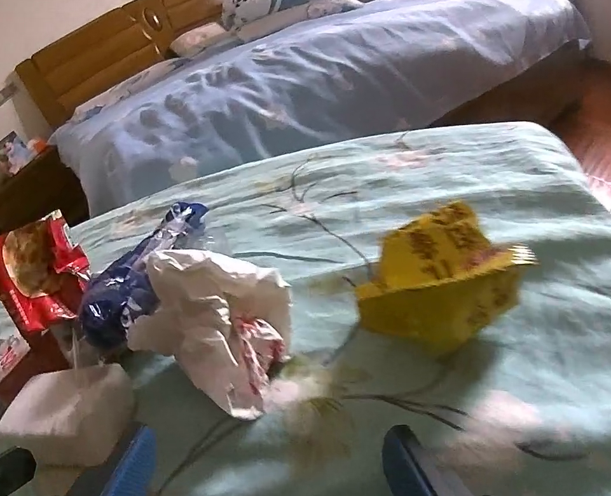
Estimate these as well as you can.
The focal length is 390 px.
is the surface at (416, 330) behind the surface at (542, 68) depth-wise
Yes or no? No.
Distance from camera to the surface at (230, 430): does it exceed 13 inches? Yes or no? No.
In this picture, how far from the camera is the surface at (189, 441), in inches? Approximately 5.8 inches.
How far is the surface at (467, 51) from me, looking through this camera, in inches? Approximately 28.4 inches.
Length of the straight line joining the surface at (189, 441) and the surface at (230, 430), in inches? Approximately 0.8 inches.
Between the surface at (484, 260) and the surface at (498, 93), which is further from where the shot was taken? The surface at (498, 93).
Quick check: how far is the surface at (467, 51) from the surface at (484, 260), in inches? Approximately 31.4 inches.
What's the spatial distance between the surface at (498, 93) and the surface at (416, 330), in inches? Approximately 38.5 inches.
